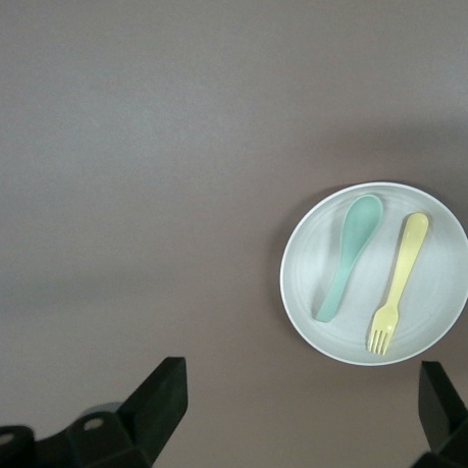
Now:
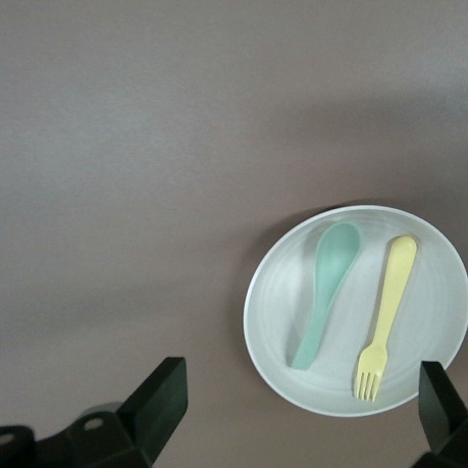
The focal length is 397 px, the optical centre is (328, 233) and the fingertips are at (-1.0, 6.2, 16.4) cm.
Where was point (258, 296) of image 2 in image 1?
[293, 255]
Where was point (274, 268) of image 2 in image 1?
[308, 232]
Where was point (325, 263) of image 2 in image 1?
[350, 231]
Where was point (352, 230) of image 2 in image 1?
[375, 204]
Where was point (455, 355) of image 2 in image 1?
[457, 318]
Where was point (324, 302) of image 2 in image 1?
[347, 265]
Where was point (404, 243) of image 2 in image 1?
[418, 219]
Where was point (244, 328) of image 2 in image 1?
[280, 281]
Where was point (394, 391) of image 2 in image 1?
[401, 348]
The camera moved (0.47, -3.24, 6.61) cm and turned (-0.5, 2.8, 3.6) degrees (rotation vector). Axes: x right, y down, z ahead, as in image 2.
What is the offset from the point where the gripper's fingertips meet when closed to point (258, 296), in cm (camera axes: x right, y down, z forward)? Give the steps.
In image 1: (293, 255)
Lens distortion: small
Without the rotation = (293, 255) rotated by (0.5, -2.8, -3.6) degrees = (275, 254)
Parallax in y = 254 - 296 = -42 px
Pixels from centre = 254 - 233 = 21 px
Depth = (focal length * move down - pixels from centre * move ahead) / parallax = (397 * (-3.24) - 21 * 6.61) / (-42) = (-1286.28 - 138.81) / (-42) = -1425.09 / (-42) = 33.9 cm
Right of the camera = (x - centre x) * depth / focal length = (258 - 328) * 33.9 / 397 = -6.0 cm
Down from the camera = (y - centre y) * depth / focal length = (296 - 233) * 33.9 / 397 = 5.4 cm
Offset = (right, down, depth) - fingertips = (-6.0, 5.4, 33.9) - (-1.0, 6.2, 16.4) = (-5.0, -0.8, 17.5) cm
Between the fingers? no
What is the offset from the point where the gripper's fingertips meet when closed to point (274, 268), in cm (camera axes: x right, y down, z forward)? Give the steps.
In image 1: (308, 232)
Lens distortion: small
Without the rotation = (308, 232) rotated by (0.5, -2.8, -3.6) degrees = (288, 230)
Parallax in y = 230 - 268 = -38 px
Pixels from centre = 230 - 233 = -3 px
Depth = (focal length * move down - pixels from centre * move ahead) / parallax = (397 * (-3.24) - (-3) * 6.61) / (-38) = (-1286.28 - (-19.83)) / (-38) = -1266.45 / (-38) = 33.3 cm
Right of the camera = (x - centre x) * depth / focal length = (274 - 328) * 33.3 / 397 = -4.5 cm
Down from the camera = (y - centre y) * depth / focal length = (268 - 233) * 33.3 / 397 = 2.9 cm
Offset = (right, down, depth) - fingertips = (-4.5, 2.9, 33.3) - (-1.0, 6.2, 16.4) = (-3.5, -3.3, 16.9) cm
Between the fingers? no
